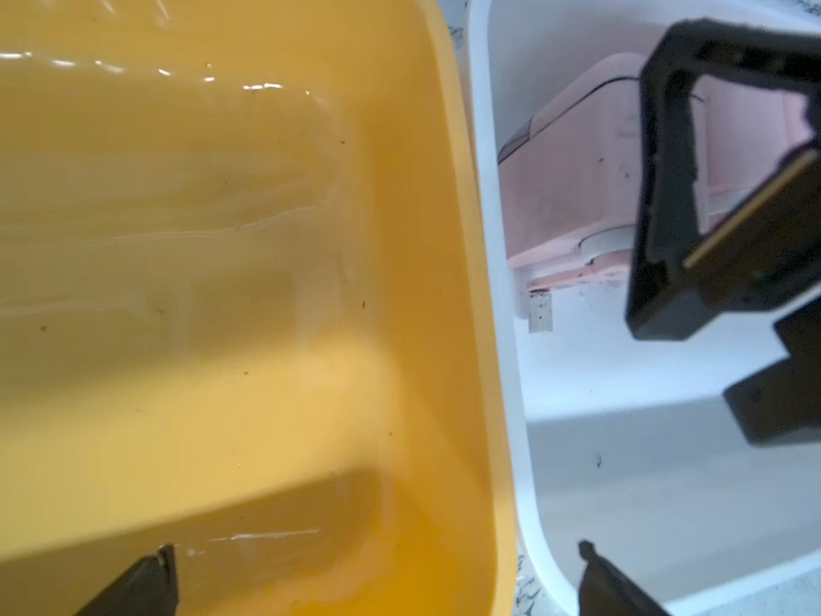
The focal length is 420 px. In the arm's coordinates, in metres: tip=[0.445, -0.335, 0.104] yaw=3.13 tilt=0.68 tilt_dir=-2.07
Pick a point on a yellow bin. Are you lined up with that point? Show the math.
Yellow bin: at (461, 245)
Spot straight below the gripper: (291, 491)
Gap right in the image ≈ 0.038 m
Gap up in the image ≈ 0.080 m
Image right, in the arm's axes = (cos(yaw), sin(yaw)) = (cos(3.13), sin(3.13)) = (-1.000, 0.012)
Image up, in the arm's axes = (-sin(yaw), cos(yaw)) = (-0.012, -1.000)
Move = gap right × image right + gap up × image up = 0.038 × (-1.000, 0.012) + 0.080 × (-0.012, -1.000) = (-0.039, -0.080) m
Goal = tip + move = (0.445, -0.335) + (-0.039, -0.080) = (0.406, -0.415) m
Length of the move = √((-0.039)² + (-0.080)²) = 0.089 m
Lined up (within 0.02 m)? 0.089 ≥ 0.02, so no
